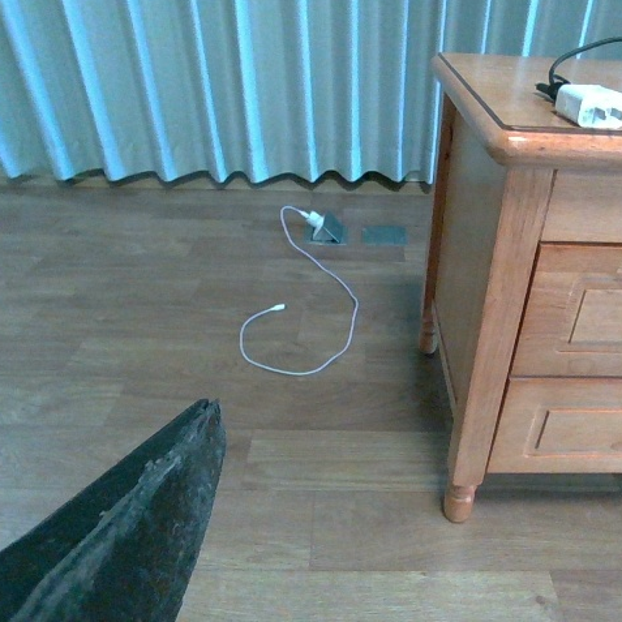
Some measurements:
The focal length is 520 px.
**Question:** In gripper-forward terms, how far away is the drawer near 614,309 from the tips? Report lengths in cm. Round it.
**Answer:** about 34 cm

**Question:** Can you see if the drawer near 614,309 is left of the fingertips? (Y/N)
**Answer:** N

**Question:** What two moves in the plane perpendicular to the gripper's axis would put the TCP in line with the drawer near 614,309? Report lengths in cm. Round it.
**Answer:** 21 cm right; 17 cm down

